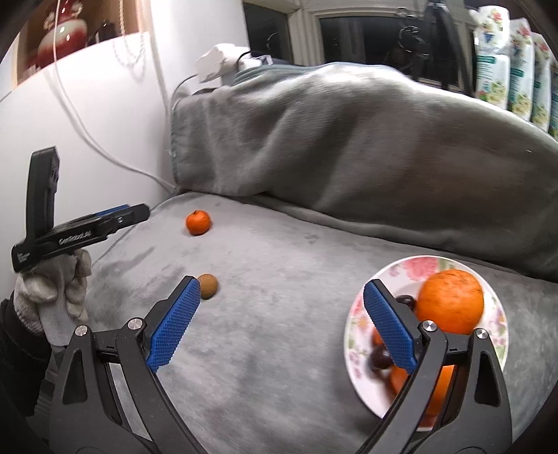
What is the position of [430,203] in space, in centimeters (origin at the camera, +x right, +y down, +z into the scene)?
(17.7, -2.0, 20.9)

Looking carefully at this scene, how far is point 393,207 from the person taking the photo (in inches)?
9.55

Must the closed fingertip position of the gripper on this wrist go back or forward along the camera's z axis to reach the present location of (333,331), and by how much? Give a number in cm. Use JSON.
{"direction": "forward", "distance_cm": 5.4}

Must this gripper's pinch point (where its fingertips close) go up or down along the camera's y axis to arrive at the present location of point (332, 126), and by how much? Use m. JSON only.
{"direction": "up", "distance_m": 0.144}

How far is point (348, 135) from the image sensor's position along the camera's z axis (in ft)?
0.748

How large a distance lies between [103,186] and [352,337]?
45.2cm

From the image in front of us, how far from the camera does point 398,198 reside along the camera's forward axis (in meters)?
0.230

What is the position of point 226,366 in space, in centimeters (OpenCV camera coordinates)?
(-5.2, 13.9, 16.6)

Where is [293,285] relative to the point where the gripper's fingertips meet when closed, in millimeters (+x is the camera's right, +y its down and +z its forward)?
(13, 36, 105)

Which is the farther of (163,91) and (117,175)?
(163,91)

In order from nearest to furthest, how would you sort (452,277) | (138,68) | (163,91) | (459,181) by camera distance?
(452,277) < (459,181) < (138,68) < (163,91)

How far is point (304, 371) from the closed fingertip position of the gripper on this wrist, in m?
0.104

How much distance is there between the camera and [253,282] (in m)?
0.244

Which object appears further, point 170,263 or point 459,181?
point 170,263

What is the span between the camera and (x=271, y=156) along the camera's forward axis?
0.280 metres

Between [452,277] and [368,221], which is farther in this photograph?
[368,221]

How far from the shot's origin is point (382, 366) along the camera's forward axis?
122mm

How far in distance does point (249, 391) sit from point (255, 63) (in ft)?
1.329

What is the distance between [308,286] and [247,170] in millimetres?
192

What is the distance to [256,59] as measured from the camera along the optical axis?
10.44 inches

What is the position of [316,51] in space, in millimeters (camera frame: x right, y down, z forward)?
(166, -780, 761)

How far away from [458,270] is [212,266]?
28.6 centimetres

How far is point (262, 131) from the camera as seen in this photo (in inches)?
10.64

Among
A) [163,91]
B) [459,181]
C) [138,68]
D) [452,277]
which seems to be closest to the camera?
[452,277]

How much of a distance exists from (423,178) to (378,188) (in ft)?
0.192

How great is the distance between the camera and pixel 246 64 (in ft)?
0.839

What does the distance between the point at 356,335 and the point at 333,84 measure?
0.831 feet
